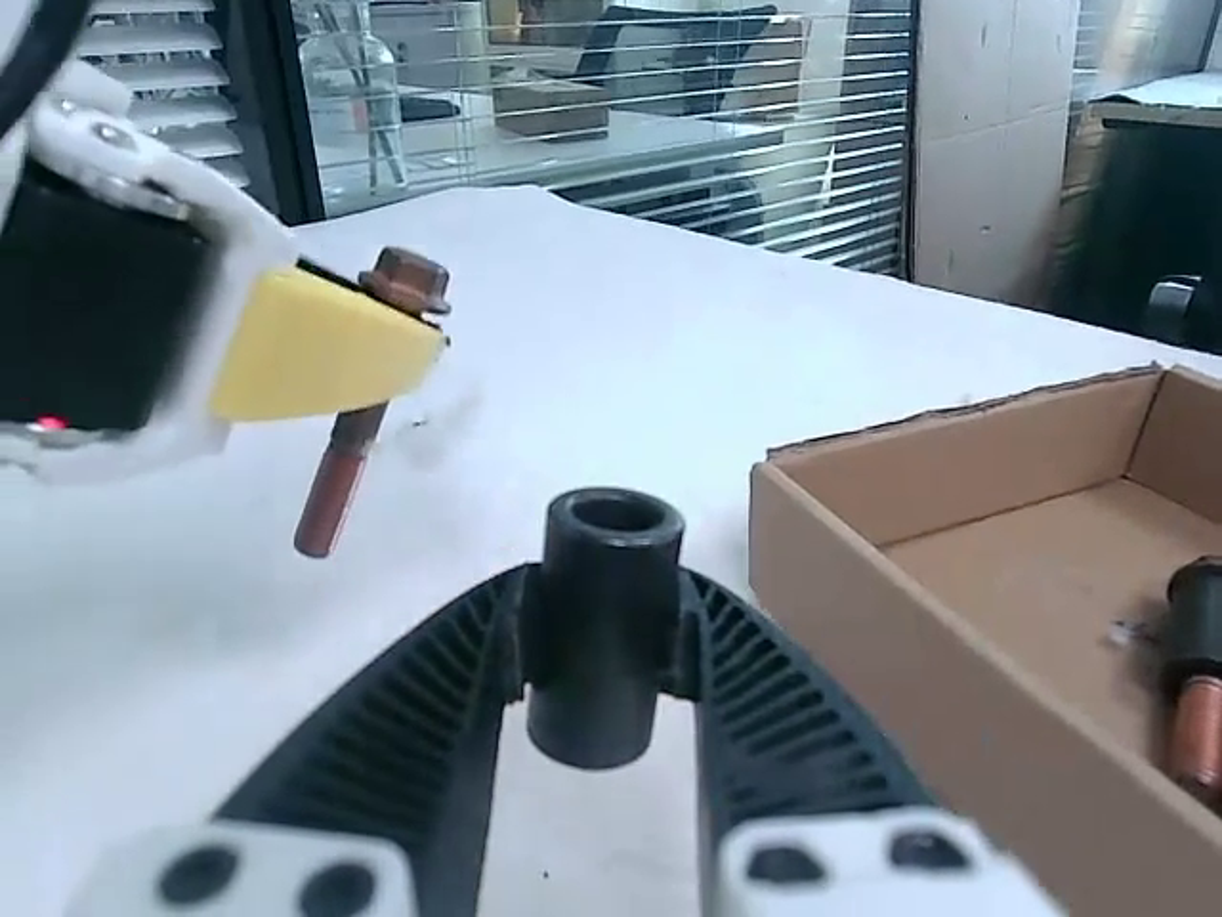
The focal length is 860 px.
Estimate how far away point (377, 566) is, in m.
0.251
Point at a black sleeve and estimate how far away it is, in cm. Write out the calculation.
Location: (608, 619)
Edges: (578, 766), (624, 489)
Size in pixels = √((624 - 578)² + (766 - 489)²) = 281 px
Real size ≈ 4.0 cm
Depth = focal length × real size / size in pixels = 860 × 4.0 / 281 = 12.2 cm
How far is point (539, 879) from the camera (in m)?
0.165
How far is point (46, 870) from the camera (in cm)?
16.4
